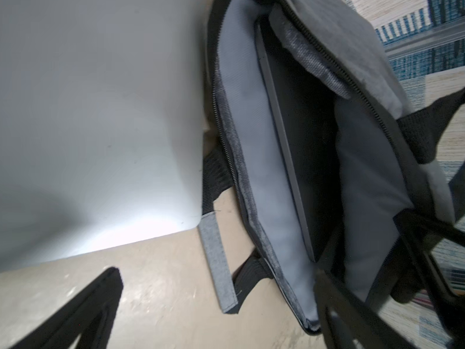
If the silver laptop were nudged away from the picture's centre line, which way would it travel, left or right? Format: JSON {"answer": "left"}
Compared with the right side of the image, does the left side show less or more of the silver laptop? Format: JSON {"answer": "more"}
